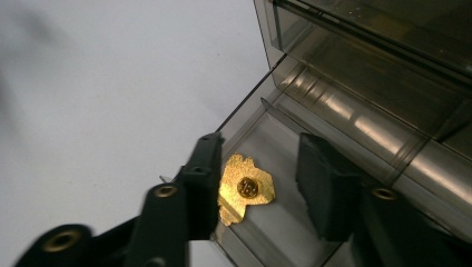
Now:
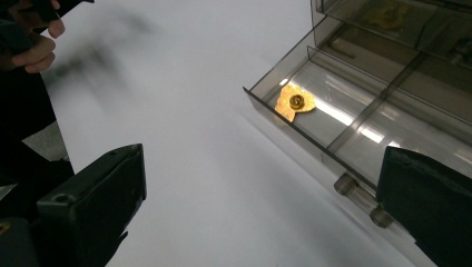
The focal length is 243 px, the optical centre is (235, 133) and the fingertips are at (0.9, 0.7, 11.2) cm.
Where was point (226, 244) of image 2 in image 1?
out of view
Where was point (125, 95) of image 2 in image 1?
[14, 146]
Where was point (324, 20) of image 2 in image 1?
[284, 60]
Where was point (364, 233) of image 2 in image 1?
out of view
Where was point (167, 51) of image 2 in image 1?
[74, 77]
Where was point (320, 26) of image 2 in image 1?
[279, 66]
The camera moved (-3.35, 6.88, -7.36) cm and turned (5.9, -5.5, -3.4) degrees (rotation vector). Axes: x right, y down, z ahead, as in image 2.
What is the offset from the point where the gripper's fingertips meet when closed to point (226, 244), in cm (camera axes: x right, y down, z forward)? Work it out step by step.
In image 1: out of view, so can't triangulate
Depth by eye ≈ 17.0 cm
Right of the camera = (x - centre x) · depth / focal length = (226 - 235) · 17.0 / 243 = -0.6 cm
Down from the camera = (y - centre y) · depth / focal length = (244 - 133) · 17.0 / 243 = 7.8 cm
Offset = (right, down, depth) - fingertips = (-0.6, 7.8, 17.0) - (0.9, 0.7, 11.2) = (-1.5, 7.1, 5.8) cm
Between the fingers? no
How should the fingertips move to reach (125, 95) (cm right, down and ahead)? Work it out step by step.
In image 1: (14, 146)
Lens distortion: small
Corrected for the turn = (14, 146) rotated by (-5.9, 5.5, 3.4) degrees = (51, 158)
Parallax in x = 51 - 125 = -74 px
Pixels from centre = 51 - 235 = -184 px
Depth = (focal length · move right - pixels from centre · move ahead) / parallax = (243 · (-3.35) - (-184) · (-7.36)) / (-74) = (-814.05 - 1354.24) / (-74) = -2168.29 / (-74) = 29.3 cm
Right of the camera ≈ -13.4 cm
Down from the camera ≈ -4.6 cm
Offset = (right, down, depth) - fingertips = (-13.4, -4.6, 29.3) - (0.9, 0.7, 11.2) = (-14.3, -5.3, 18.1) cm
Between the fingers? no
